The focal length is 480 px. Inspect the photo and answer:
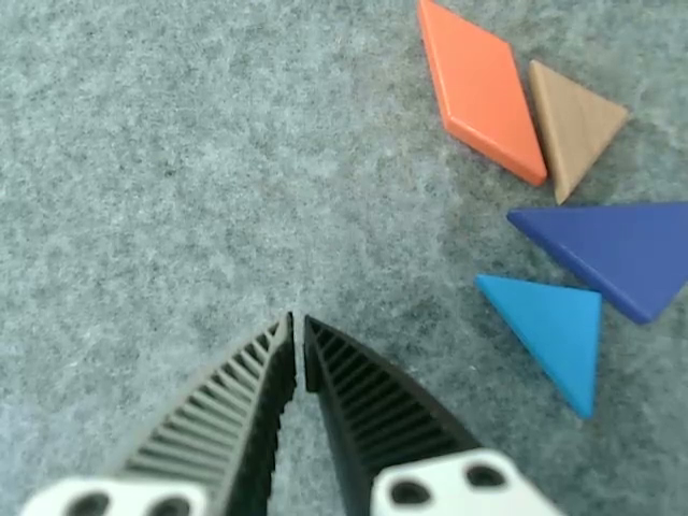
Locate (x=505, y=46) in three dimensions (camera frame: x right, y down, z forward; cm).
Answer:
(5.1, -6.6, 15.1)

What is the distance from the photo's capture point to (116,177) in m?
0.172

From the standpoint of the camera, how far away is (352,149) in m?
0.160

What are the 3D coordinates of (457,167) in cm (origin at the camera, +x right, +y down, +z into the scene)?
(3.6, -2.9, 15.3)

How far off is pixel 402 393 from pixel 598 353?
7.0cm

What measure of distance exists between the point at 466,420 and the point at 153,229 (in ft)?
0.383

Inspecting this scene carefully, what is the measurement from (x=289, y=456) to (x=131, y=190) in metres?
0.104

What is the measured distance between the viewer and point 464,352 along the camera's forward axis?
5.50 inches

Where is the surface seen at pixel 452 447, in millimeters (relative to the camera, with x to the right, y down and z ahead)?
(18, 31, 81)

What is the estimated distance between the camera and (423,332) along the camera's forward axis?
0.143m

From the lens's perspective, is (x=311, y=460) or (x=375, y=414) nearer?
(x=375, y=414)

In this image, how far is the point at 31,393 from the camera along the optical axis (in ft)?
0.517

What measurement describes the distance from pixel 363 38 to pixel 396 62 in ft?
0.051

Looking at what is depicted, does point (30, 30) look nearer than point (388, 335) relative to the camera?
No

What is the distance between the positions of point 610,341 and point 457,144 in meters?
0.073

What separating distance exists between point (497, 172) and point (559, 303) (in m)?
0.044

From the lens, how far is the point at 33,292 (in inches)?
6.55

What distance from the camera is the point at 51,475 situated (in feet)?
0.493

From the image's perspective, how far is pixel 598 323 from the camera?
0.129 m

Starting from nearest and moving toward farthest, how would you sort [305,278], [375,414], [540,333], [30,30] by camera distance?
1. [375,414]
2. [540,333]
3. [305,278]
4. [30,30]

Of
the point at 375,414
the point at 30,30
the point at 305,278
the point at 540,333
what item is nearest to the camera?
the point at 375,414

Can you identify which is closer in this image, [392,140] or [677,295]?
[677,295]

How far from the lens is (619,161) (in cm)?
14.5
